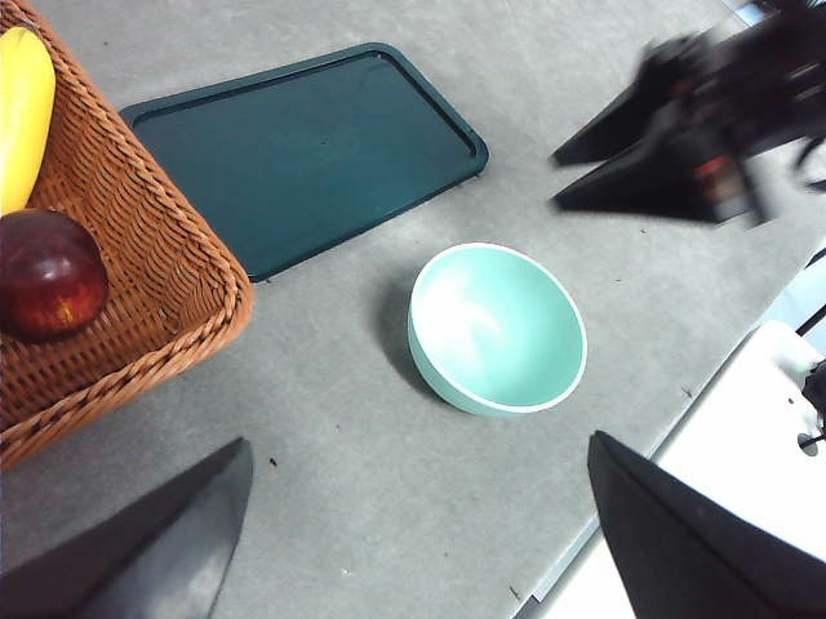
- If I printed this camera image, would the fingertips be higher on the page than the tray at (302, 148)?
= no
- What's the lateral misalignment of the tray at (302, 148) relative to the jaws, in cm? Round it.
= left 10
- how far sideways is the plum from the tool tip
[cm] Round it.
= left 18
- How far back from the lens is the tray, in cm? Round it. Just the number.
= 46
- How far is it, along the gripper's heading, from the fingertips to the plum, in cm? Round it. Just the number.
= 16
